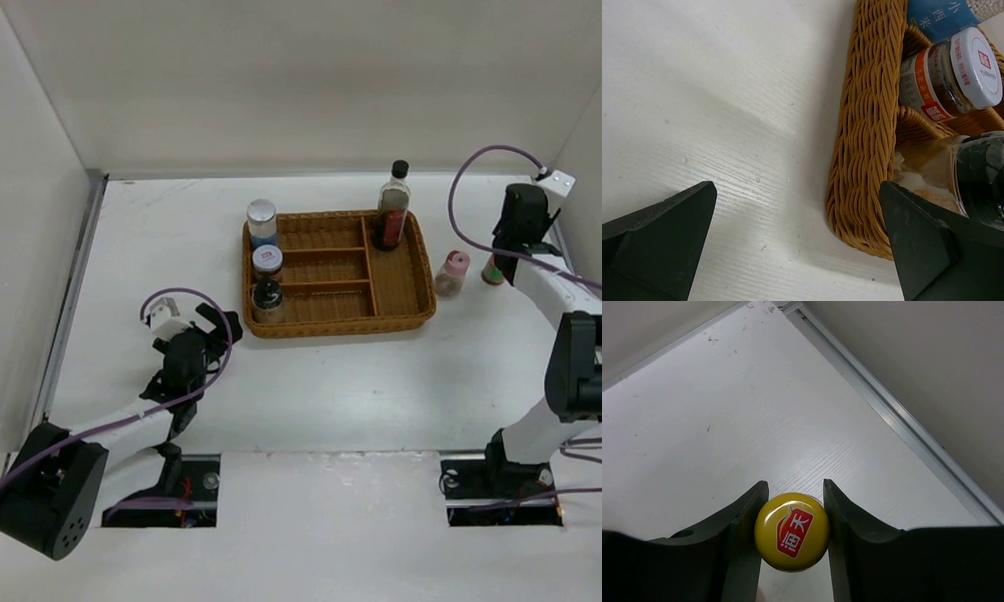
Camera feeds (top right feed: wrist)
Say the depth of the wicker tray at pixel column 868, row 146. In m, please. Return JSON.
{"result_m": 0.200}
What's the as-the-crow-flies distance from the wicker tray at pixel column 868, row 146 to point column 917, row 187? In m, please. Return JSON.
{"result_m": 0.043}
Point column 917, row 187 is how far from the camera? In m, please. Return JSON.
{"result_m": 0.188}
